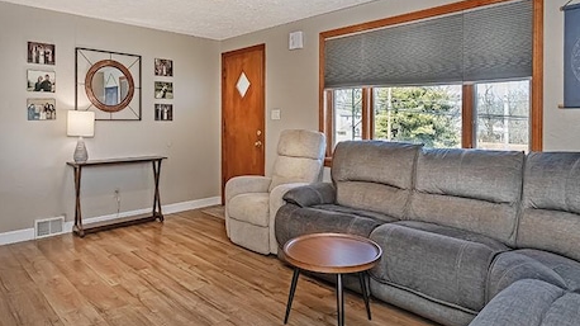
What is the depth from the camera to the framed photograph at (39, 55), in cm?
432.0
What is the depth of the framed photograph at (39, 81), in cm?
434.4
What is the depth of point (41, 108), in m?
4.36
